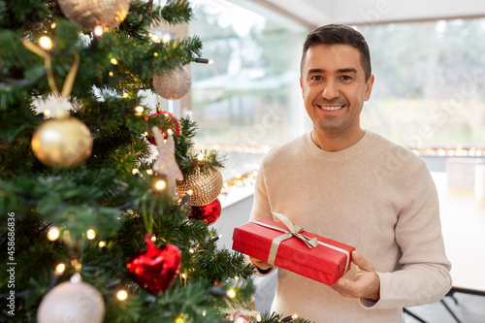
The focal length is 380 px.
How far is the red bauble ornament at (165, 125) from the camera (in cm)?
80.1
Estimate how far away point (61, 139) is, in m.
0.497
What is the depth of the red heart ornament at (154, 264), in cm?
64.7
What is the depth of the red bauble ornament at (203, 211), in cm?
108.3
